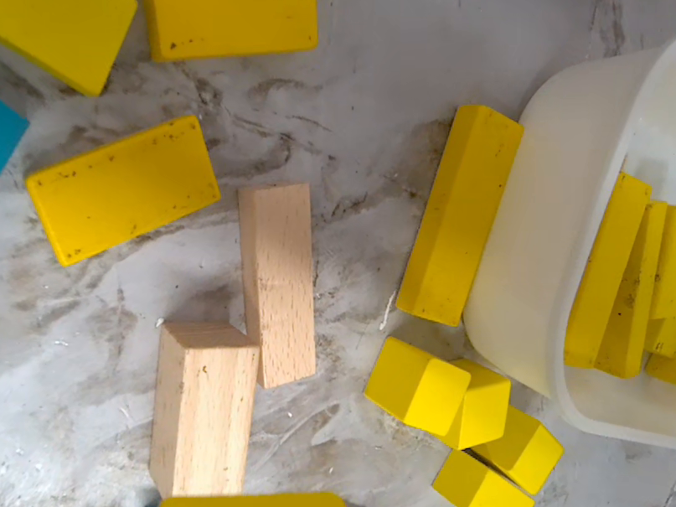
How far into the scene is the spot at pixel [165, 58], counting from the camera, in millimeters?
Roughly 180 mm.
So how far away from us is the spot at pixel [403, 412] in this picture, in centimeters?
Looks like 24.9 cm.
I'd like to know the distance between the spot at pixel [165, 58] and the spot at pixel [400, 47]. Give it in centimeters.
roughly 10.7 cm
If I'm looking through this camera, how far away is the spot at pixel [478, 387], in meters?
Maybe 0.271 m.
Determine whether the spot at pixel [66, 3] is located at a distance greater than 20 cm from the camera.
Nope.
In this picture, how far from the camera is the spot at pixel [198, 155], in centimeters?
18.9 cm.
